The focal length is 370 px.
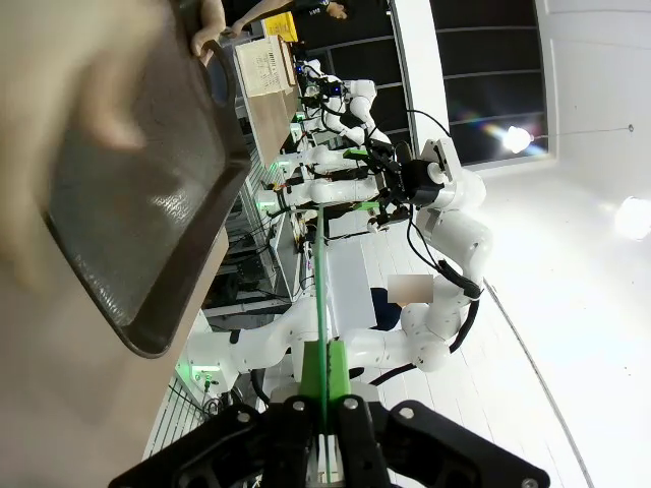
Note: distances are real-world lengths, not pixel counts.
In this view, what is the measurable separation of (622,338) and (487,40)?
481.3 cm

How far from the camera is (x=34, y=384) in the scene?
0.302m

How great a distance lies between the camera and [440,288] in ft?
2.842

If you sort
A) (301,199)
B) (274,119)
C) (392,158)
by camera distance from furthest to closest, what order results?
(274,119) → (301,199) → (392,158)

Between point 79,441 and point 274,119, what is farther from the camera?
point 274,119

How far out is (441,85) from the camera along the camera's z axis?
5360 mm

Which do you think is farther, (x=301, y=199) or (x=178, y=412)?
(x=301, y=199)

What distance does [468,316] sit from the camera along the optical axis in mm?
864

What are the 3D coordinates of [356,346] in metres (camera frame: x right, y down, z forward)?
(0.079, 0.262, 0.951)

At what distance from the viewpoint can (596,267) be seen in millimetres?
3431

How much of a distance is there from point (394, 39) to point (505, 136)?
2458 mm

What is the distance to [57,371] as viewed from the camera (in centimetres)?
34.8

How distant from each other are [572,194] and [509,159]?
60.71 inches

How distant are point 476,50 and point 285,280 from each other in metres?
5.195

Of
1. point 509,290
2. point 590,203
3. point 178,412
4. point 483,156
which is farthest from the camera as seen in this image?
point 483,156

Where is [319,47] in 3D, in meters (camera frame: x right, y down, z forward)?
(-0.113, -3.271, 5.376)

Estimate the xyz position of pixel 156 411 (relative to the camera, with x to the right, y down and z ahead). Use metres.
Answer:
(-0.292, 0.280, 0.538)

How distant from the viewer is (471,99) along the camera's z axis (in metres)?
5.422

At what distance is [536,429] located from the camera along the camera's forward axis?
7.679 feet

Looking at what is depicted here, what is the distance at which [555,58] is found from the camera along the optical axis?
4.565 m

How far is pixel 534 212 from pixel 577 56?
2.576m

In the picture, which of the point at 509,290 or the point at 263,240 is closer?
the point at 263,240

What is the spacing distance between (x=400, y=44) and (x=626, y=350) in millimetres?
5200
